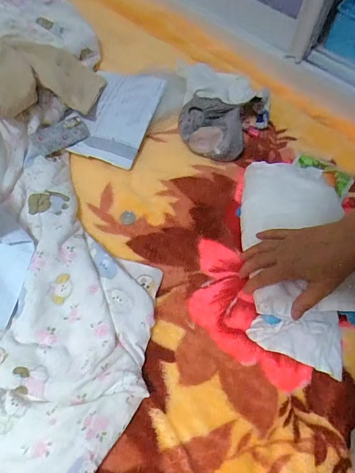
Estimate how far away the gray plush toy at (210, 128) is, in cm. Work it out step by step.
Edge pixels: (213, 98), (213, 160)
True size ≈ 11.1 cm
Size in the image = 160 - 98 = 62 px
Focal length ≈ 350 px
Distance = focal length * true size / size in the image = 350 * 11.1 / 62 = 62.7 cm
